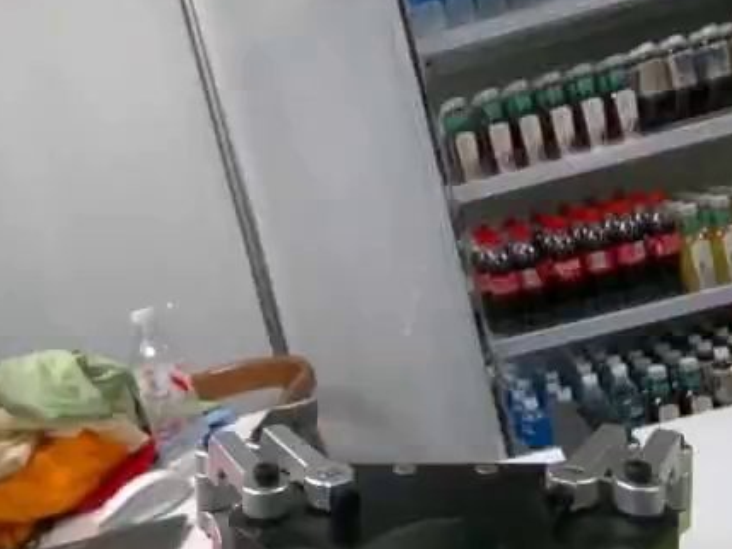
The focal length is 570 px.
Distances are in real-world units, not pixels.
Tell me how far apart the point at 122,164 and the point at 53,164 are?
24.5 cm

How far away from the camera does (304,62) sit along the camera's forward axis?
5.933ft

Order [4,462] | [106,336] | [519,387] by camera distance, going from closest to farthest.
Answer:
[4,462], [519,387], [106,336]

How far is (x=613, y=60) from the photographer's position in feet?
3.958

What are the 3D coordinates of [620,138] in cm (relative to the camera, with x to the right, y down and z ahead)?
(56.7, -30.2, 121.8)

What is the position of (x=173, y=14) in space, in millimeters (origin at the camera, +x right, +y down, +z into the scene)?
(-625, -848, 1867)

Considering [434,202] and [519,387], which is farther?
[434,202]

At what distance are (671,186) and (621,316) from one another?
21.74 inches

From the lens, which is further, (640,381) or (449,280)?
(449,280)

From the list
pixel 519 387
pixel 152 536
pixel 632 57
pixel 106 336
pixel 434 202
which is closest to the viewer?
pixel 152 536

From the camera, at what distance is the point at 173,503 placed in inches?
26.27

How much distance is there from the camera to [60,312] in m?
2.022

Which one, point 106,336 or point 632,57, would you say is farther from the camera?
point 106,336

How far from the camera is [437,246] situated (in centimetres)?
177.7

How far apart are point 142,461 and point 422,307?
1133 mm

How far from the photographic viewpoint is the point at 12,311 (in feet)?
6.708

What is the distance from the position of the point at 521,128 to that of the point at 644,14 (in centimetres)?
48.6

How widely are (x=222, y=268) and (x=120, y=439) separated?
3.764 ft

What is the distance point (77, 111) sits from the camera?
1.943 meters

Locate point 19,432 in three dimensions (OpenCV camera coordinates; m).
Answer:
(-0.442, 0.202, 0.744)

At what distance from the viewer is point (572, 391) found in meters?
1.282

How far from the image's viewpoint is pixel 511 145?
1242mm

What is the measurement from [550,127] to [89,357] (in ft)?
3.297
